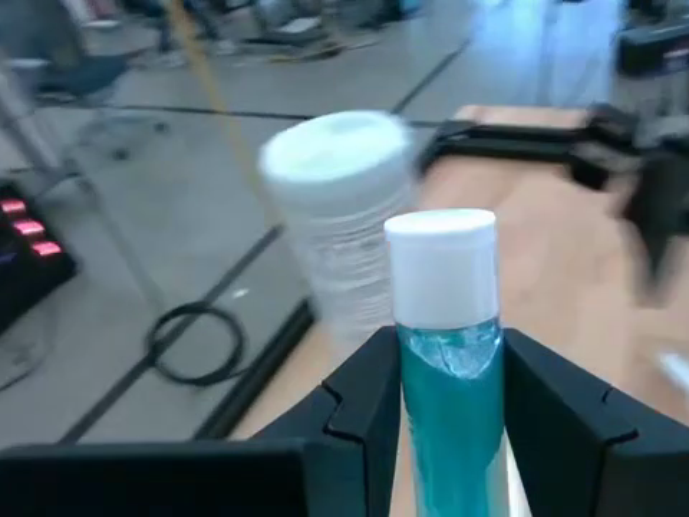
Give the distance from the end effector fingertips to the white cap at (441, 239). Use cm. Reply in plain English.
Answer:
The gap between the jaw tips and the white cap at (441, 239) is about 3.4 centimeters.
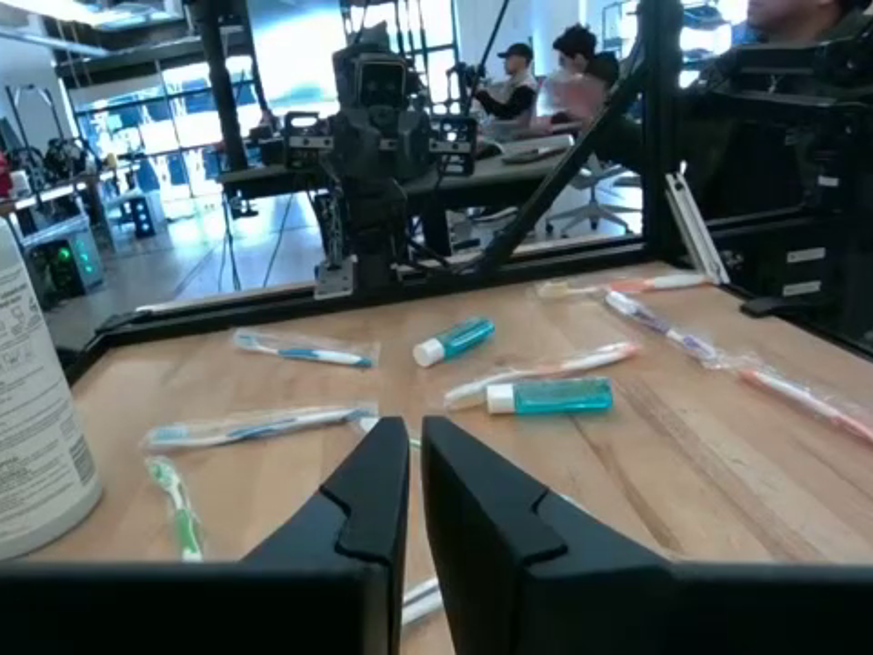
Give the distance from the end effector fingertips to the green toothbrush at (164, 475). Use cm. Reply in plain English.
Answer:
The gap between the jaw tips and the green toothbrush at (164, 475) is about 36.9 centimeters.
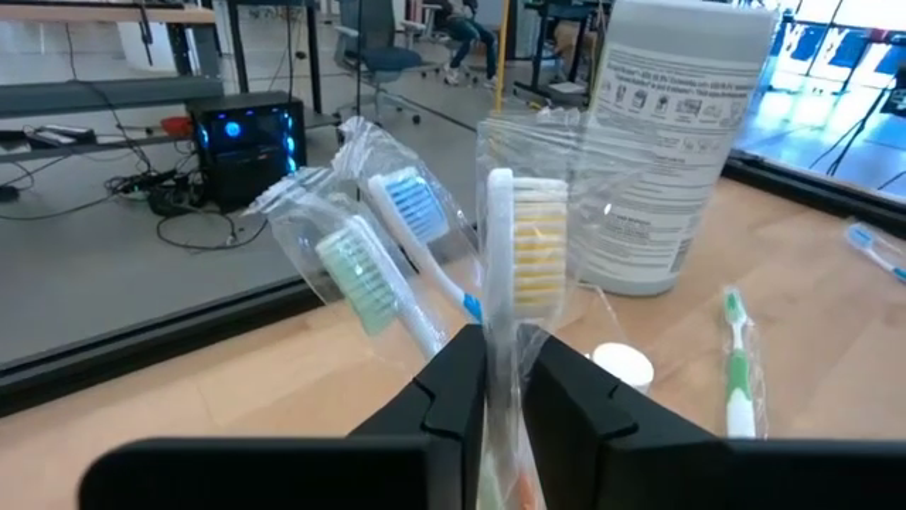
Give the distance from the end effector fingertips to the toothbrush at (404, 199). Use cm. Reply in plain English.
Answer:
The gap between the jaw tips and the toothbrush at (404, 199) is about 5.4 centimeters.
